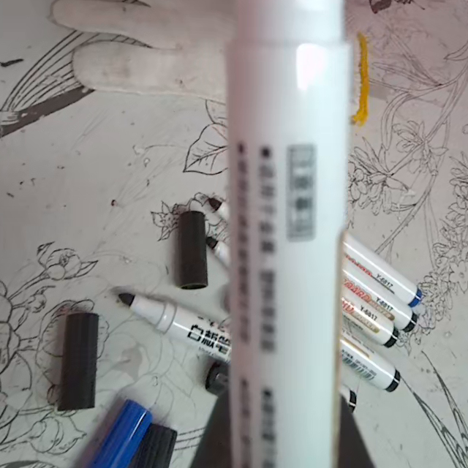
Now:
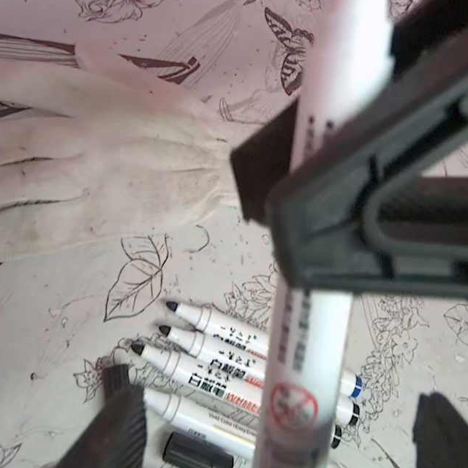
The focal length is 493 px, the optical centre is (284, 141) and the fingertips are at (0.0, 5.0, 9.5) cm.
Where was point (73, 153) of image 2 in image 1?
[171, 6]
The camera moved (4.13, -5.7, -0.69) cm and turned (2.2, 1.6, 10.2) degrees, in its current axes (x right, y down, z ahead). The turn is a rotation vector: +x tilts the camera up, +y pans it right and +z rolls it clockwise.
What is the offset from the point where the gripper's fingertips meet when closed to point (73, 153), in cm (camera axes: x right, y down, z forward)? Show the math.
In image 1: (171, 6)
Lens distortion: small, but non-square pixels can throw off triangulation
Depth by eye ≈ 30.0 cm
Right of the camera = (x - centre x) · depth / focal length = (73 - 284) · 30.0 / 493 = -12.8 cm
Down from the camera = (y - centre y) · depth / focal length = (153 - 141) · 30.0 / 493 = 0.7 cm
Offset = (right, down, depth) - fingertips = (-12.8, 0.7, 30.0) - (0.0, 5.0, 9.5) = (-12.8, -4.3, 20.5) cm
If I closed now, would that point be between the fingertips? no
